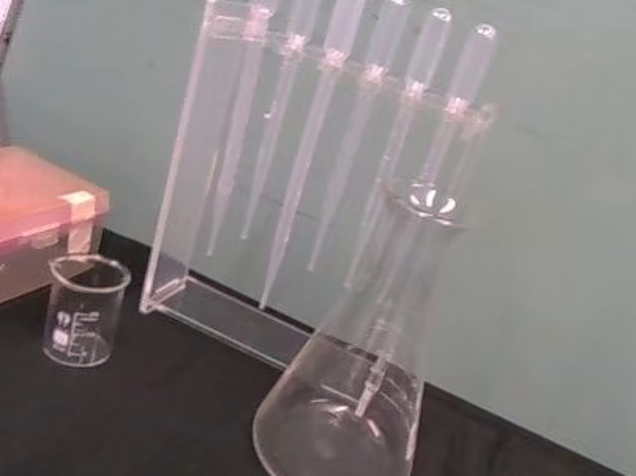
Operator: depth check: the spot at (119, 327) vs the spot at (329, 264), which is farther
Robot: spot at (329, 264)
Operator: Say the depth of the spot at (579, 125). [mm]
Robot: 574
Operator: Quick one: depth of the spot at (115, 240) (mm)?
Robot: 468
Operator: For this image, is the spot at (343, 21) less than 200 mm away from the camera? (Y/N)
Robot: N
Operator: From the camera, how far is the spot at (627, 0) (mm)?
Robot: 537
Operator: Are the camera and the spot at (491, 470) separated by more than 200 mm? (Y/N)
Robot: Y
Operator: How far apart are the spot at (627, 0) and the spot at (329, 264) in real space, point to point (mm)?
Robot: 372
